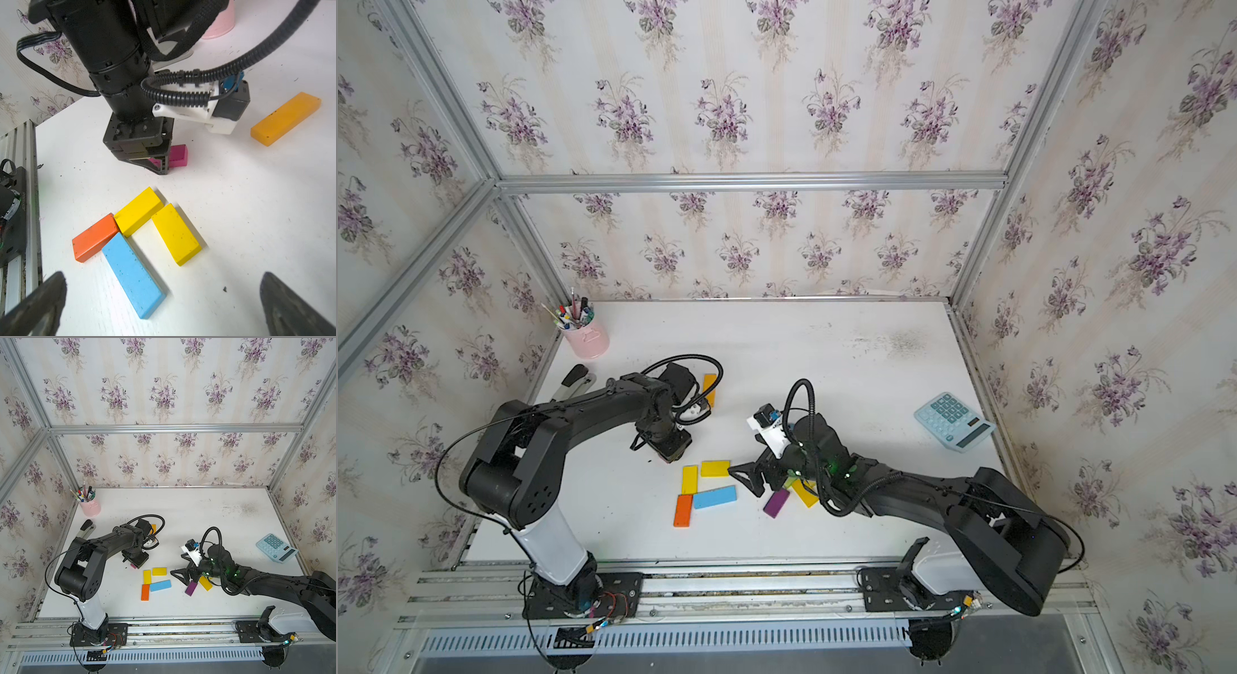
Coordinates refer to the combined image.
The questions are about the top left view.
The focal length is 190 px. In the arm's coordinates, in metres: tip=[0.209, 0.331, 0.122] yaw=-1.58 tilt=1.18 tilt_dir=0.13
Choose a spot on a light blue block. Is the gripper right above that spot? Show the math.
Light blue block: at (131, 276)
Going straight down, the gripper lands at: (198, 313)
Error right in the picture ≈ -0.062 m
Error up in the picture ≈ 0.029 m
Picture right, in the arm's axes = (cos(yaw), sin(yaw)) = (cos(-1.58), sin(-1.58)) = (-0.009, -1.000)
Picture up, in the arm's axes = (-sin(yaw), cos(yaw)) = (1.000, -0.009)
Move = error right × picture right + error up × picture up = -0.062 × (-0.009, -1.000) + 0.029 × (1.000, -0.009) = (0.030, 0.062) m
New position = tip + move = (0.209, 0.331) + (0.030, 0.062) = (0.239, 0.393) m
Length of the move = √(0.030² + 0.062²) = 0.069 m
Lined up (within 0.02 m)? 0.069 ≥ 0.02, so no
